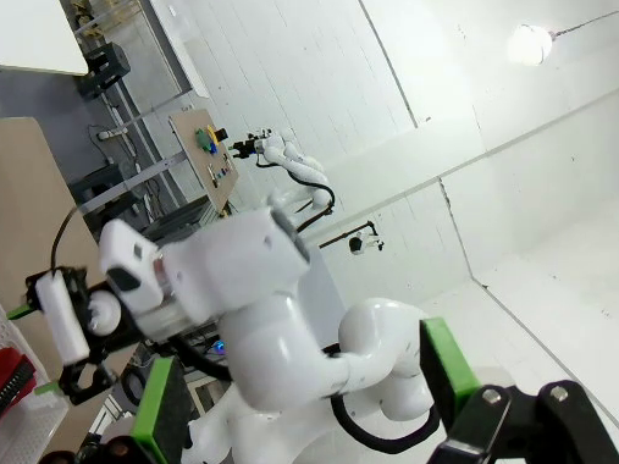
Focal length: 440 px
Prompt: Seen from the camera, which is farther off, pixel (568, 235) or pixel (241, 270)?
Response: pixel (568, 235)

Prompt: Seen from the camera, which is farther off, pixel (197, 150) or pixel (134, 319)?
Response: pixel (197, 150)

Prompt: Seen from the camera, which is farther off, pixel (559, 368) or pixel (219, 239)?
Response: pixel (559, 368)

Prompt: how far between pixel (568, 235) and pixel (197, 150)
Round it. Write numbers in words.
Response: three hundred ninety-nine centimetres

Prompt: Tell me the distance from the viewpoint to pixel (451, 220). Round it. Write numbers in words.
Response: four hundred thirty-nine centimetres

